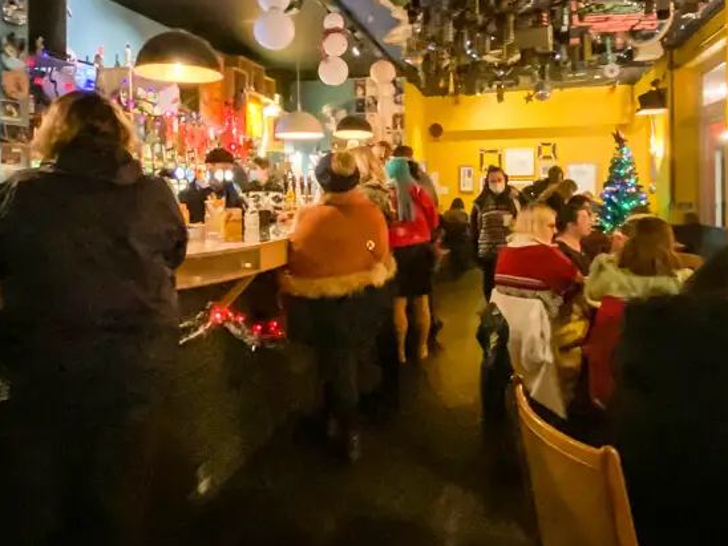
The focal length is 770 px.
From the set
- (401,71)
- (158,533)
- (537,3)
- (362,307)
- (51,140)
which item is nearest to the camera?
(51,140)

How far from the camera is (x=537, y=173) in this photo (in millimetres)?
15761

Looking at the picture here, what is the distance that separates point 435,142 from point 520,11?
8.27m

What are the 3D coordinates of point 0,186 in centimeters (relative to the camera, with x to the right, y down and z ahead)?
(-99, -23, 200)

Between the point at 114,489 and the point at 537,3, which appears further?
the point at 537,3

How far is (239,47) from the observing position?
957cm

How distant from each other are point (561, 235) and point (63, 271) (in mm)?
3174

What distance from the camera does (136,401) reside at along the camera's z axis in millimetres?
2122

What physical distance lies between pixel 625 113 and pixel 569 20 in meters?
7.54

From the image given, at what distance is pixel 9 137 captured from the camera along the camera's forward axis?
4.98 metres

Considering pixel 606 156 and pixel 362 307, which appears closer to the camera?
pixel 362 307

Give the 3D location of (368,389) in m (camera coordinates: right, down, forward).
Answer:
(0.02, 0.77, 5.21)

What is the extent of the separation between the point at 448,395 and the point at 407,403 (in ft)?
1.17

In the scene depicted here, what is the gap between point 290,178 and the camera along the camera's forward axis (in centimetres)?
721

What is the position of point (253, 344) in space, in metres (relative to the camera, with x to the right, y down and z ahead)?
(-0.56, 0.36, 3.87)

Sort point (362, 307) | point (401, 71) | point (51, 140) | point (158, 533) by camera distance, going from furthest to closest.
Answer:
point (401, 71) > point (362, 307) > point (158, 533) > point (51, 140)

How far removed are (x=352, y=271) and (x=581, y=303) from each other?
1092 millimetres

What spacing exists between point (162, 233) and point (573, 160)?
14.4 meters

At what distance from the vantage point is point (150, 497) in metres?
2.69

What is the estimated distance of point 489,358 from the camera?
14.1 ft

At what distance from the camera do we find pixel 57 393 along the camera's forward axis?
2028mm

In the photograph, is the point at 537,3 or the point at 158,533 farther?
the point at 537,3

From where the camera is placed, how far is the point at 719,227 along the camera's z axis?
30.3ft
